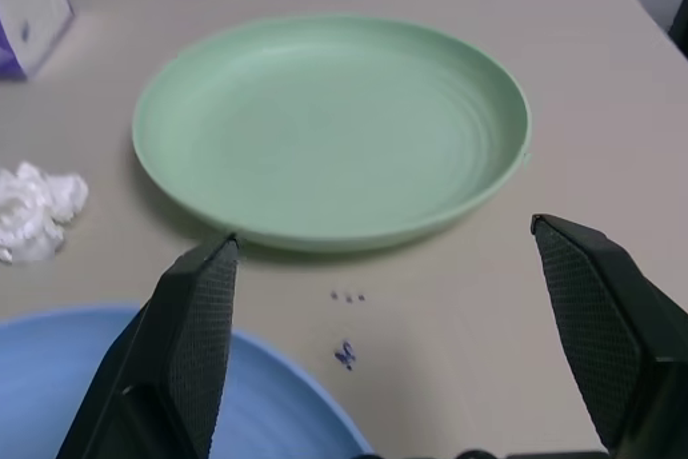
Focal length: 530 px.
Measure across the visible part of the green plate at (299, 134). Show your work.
Real size ≈ 18.3 cm
Endpoints: (134, 134), (530, 134)
Size in the image = 530 − 134 = 396 px
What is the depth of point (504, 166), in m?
0.239
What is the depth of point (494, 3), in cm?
40.0
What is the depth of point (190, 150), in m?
0.259
